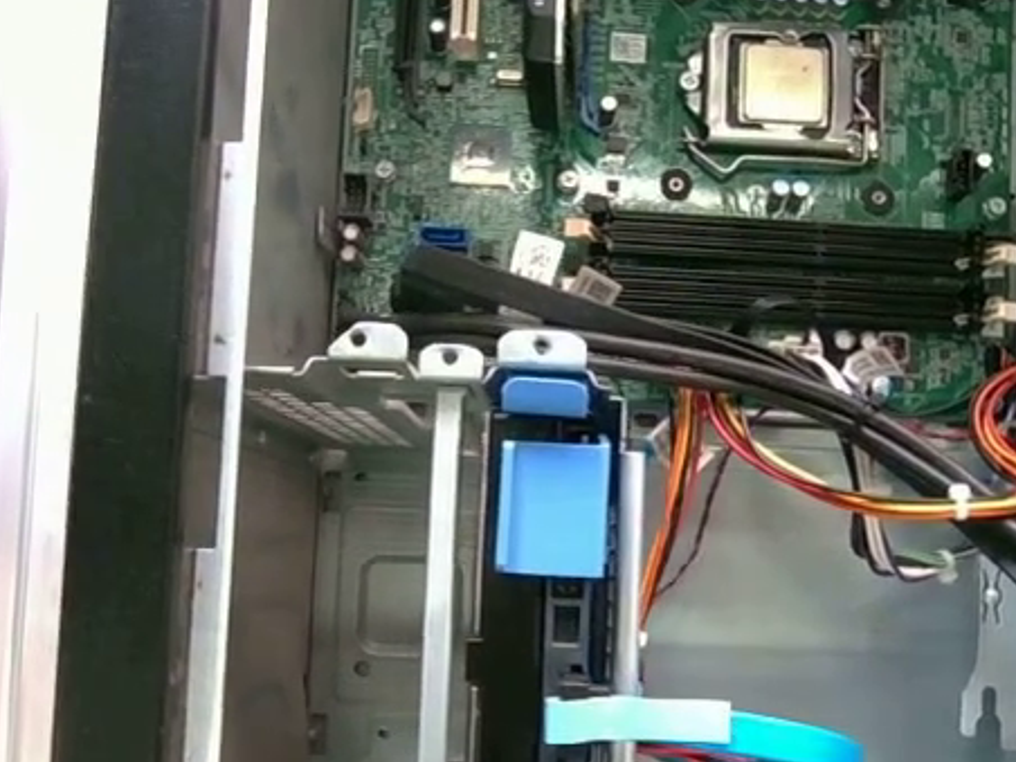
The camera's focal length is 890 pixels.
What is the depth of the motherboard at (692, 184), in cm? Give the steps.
True span ≈ 24.2 cm
Edges: (345, 184), (1008, 184)
Apparent span = 1008 − 345 = 663 px
Distance = focal length × true span ÷ apparent span = 890 × 24.2 ÷ 663 = 32.5 cm
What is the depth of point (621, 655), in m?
0.182
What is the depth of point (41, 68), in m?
0.334
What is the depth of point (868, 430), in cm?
25.7
